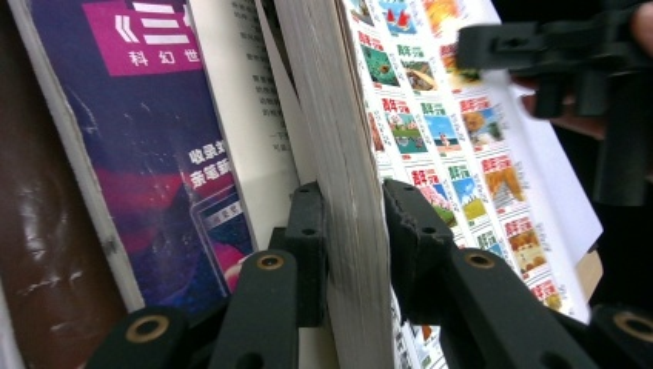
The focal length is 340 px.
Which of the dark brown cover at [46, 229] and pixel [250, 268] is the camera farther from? dark brown cover at [46, 229]
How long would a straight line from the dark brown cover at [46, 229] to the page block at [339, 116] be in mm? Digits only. 82
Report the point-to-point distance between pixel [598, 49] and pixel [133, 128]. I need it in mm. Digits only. 211
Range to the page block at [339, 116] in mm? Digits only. 89
